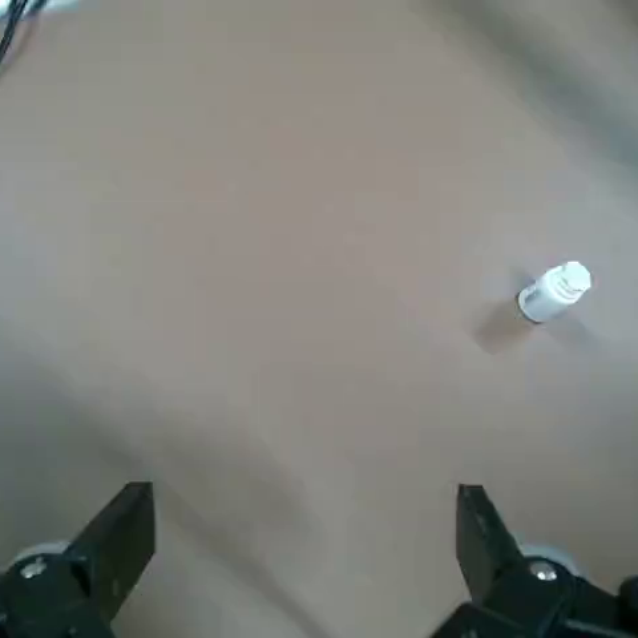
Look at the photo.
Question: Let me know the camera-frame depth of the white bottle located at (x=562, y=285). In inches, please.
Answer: 16.2 in.

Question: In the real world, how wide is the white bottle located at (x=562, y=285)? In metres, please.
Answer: 0.032 m.

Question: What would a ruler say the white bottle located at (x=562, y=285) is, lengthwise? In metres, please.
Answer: 0.060 m.

